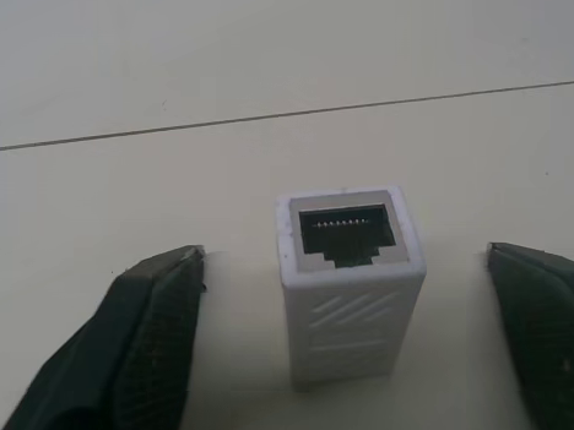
In the real world, how wide is the white coupler located at (x=348, y=283)? (in m) Answer in a sentence.
The physical width of the white coupler located at (x=348, y=283) comes out to 0.02 m.
wondering how long the white coupler located at (x=348, y=283) is
(in m) Answer in a sentence.
Based on the photo, the length of the white coupler located at (x=348, y=283) is estimated at 0.04 m.
Please tell me the depth of the white coupler located at (x=348, y=283) as seen from the camera. (in m) Answer in a sentence.
The white coupler located at (x=348, y=283) is at a depth of 0.08 m.
